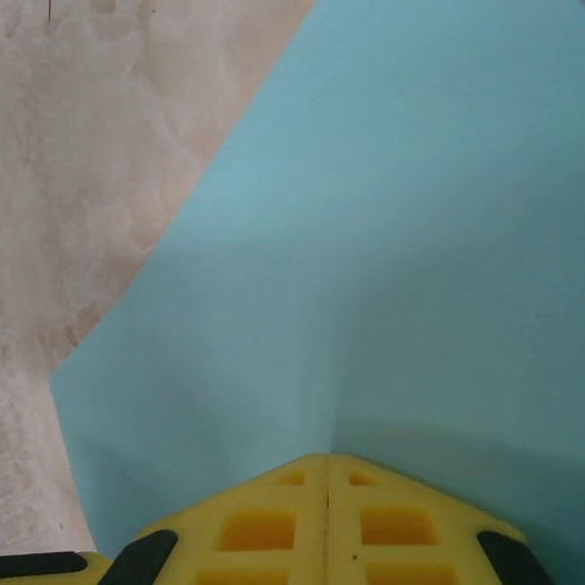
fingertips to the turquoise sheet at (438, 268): 48 mm
